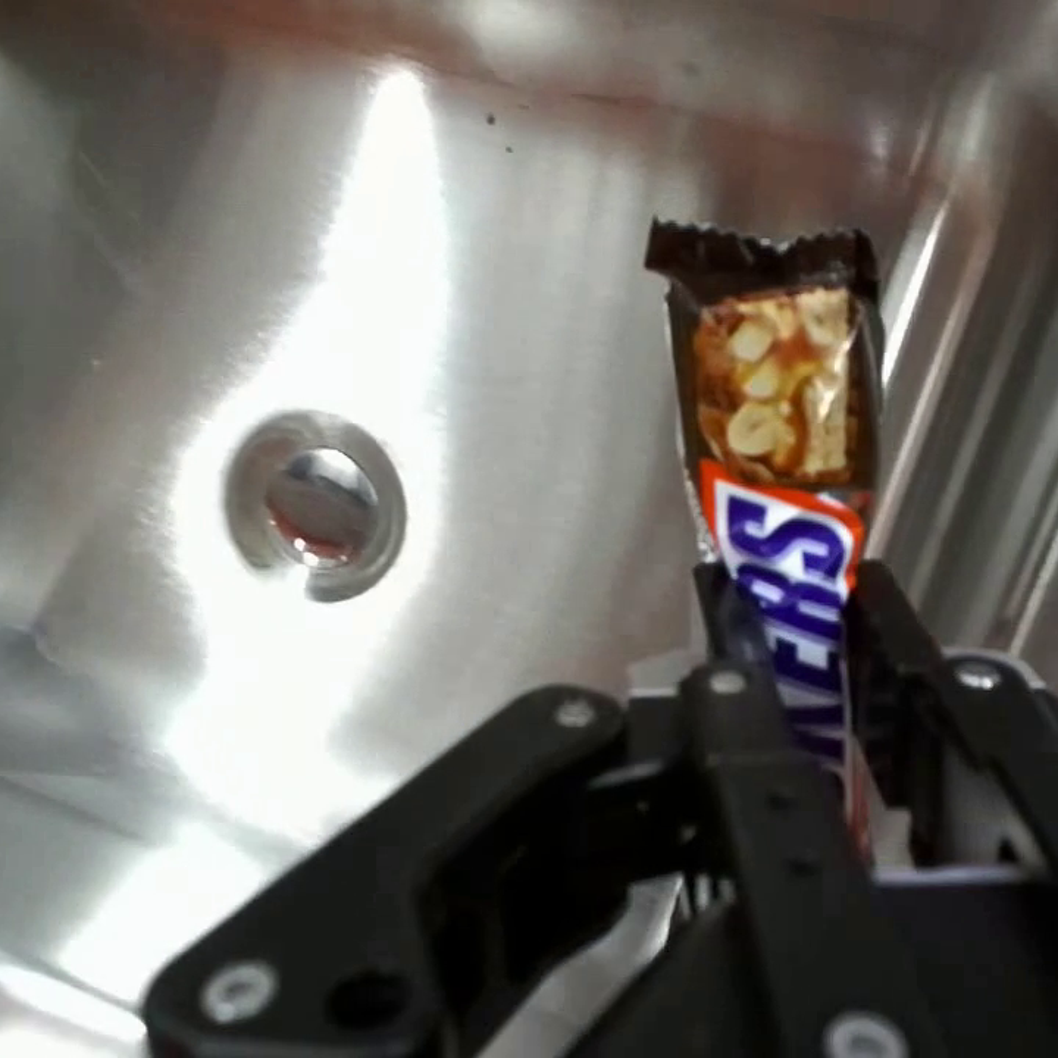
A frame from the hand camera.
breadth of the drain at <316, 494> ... 6.6cm
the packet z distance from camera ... 14.9cm
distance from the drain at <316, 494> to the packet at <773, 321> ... 26.0cm
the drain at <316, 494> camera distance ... 37.7cm
